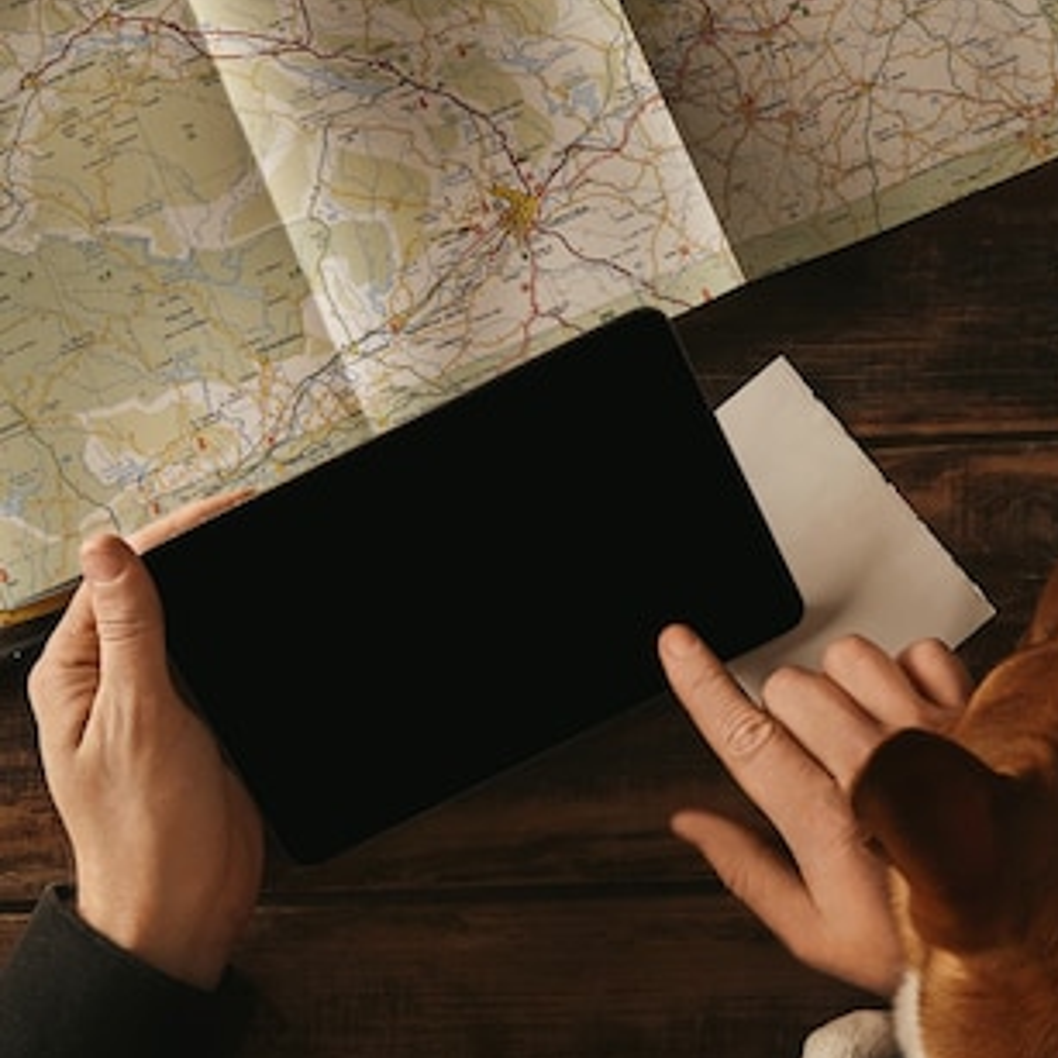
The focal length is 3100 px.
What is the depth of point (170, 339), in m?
1.090
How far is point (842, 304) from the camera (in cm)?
110.0
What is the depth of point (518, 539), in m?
1.041
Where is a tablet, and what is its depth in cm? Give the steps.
Position in the image: (466, 584)
Endpoints: (211, 721), (728, 453)
Size in pixels = sqrt((728 - 211)^2 + (721 - 453)^2) = 582 px
Real size ≈ 19.6 cm
Depth = focal length * real size / size in pixels = 3100 * 19.6 / 582 = 104.4 cm
